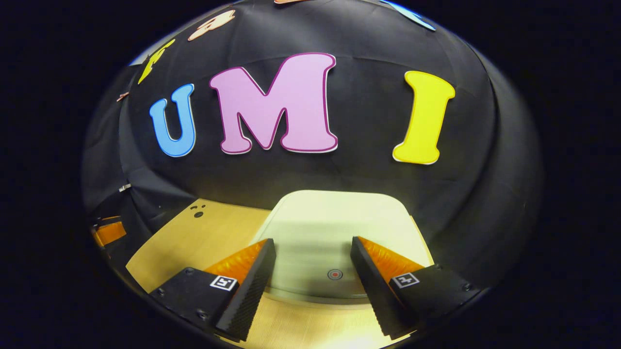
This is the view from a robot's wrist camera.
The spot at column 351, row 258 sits 14.0 cm from the camera.
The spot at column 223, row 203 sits 69.1 cm from the camera.
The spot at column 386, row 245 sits 15.1 cm from the camera.
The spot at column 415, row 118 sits 28.7 cm from the camera.
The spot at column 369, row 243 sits 13.0 cm from the camera.
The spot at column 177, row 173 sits 55.4 cm from the camera.
